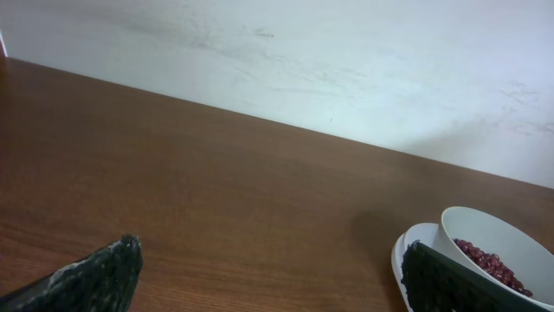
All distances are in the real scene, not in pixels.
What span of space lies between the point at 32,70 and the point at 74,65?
72 millimetres

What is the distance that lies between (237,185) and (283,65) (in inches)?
11.76

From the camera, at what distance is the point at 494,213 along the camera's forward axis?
510mm

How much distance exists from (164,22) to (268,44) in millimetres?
207

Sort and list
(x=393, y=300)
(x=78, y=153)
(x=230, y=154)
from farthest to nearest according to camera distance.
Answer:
(x=230, y=154) → (x=78, y=153) → (x=393, y=300)

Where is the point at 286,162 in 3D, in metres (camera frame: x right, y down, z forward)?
(0.014, 0.010, 0.488)

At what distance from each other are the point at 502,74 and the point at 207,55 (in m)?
0.605

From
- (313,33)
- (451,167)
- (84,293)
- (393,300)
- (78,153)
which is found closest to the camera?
(84,293)

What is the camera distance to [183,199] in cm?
34.8

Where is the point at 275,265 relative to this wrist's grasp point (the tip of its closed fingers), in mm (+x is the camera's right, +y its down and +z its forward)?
(-1, 82, 203)

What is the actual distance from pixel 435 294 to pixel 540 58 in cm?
70.8

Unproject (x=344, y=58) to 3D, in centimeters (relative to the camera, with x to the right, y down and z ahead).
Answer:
(13.6, -19.8, 56.7)

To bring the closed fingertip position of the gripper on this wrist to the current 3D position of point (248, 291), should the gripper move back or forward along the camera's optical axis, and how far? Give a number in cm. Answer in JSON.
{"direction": "forward", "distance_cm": 17.0}

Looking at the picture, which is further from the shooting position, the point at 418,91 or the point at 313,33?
the point at 418,91

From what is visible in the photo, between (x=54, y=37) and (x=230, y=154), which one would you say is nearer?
(x=230, y=154)

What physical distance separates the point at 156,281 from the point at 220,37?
0.462 meters

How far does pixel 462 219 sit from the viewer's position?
1.068 feet

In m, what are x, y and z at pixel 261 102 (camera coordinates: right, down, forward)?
(-0.035, -0.118, 0.618)

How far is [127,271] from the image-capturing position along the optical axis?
0.285 feet

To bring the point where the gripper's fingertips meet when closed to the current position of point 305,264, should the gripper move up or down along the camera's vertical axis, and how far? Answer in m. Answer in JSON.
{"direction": "down", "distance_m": 0.085}

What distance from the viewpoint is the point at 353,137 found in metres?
0.650

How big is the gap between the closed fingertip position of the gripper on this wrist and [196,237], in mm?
232

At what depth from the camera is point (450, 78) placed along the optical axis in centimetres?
57.7

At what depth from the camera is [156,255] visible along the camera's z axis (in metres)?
0.274

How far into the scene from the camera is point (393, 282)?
0.316m

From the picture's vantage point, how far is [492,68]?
0.564 m

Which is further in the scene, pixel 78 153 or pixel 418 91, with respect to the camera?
pixel 418 91
